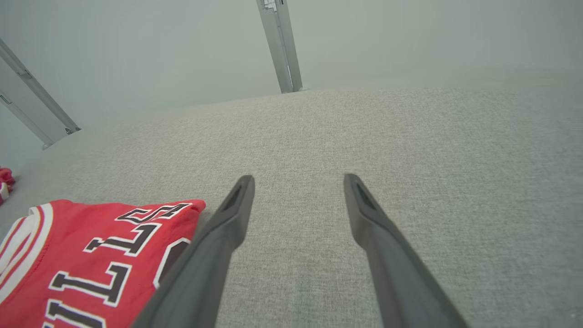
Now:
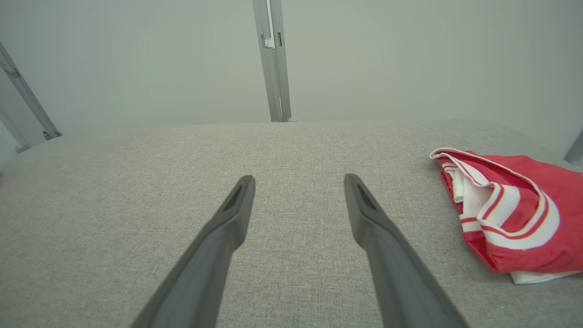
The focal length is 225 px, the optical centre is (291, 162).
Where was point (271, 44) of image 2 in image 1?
[272, 5]
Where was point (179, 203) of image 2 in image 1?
[178, 197]
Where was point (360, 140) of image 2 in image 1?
[380, 104]
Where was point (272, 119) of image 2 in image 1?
[282, 89]
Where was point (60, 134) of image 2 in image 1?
[78, 128]
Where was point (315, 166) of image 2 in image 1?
[326, 142]
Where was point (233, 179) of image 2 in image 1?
[234, 165]
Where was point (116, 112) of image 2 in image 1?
[126, 101]
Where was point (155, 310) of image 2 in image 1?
on the gripper
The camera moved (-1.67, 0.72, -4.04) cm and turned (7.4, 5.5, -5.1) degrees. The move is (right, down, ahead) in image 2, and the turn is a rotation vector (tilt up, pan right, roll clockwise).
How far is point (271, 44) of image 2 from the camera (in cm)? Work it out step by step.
In image 1: (272, 5)
Lens distortion: small
Corrected for the turn = (272, 5) rotated by (-7.4, -5.5, 5.1) degrees = (264, 42)
Parallax in x = 264 − 271 = -7 px, too small to triangulate
Depth ≈ 66.6 cm
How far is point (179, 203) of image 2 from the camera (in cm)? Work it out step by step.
In image 1: (178, 197)
Lens distortion: small
Corrected for the turn = (178, 197) rotated by (-7.4, -5.5, 5.1) degrees = (142, 218)
Parallax in x = 142 − 179 = -37 px
Pixels from centre = 142 − 291 = -149 px
Depth = (focal length × move right − pixels from centre × move ahead) ÷ parallax = (225 × (-1.67) − (-149) × (-4.04)) ÷ (-37) = (-375.75 − 601.96) ÷ (-37) = -977.71 ÷ (-37) = 26.4 cm
